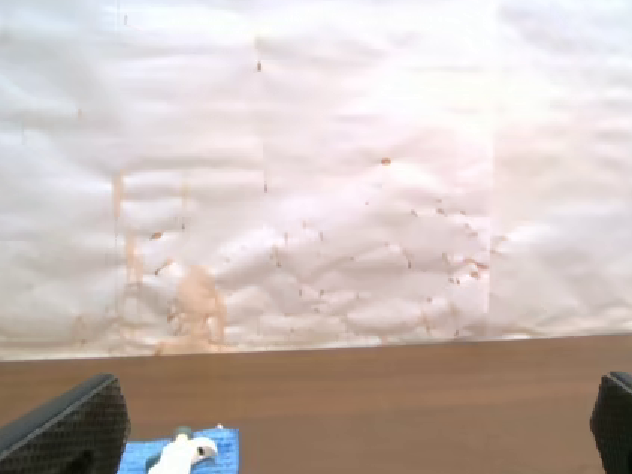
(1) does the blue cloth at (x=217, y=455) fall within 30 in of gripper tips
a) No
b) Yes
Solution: b) Yes
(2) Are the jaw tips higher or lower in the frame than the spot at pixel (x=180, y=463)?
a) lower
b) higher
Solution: b) higher
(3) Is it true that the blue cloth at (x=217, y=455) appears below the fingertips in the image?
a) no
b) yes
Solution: b) yes
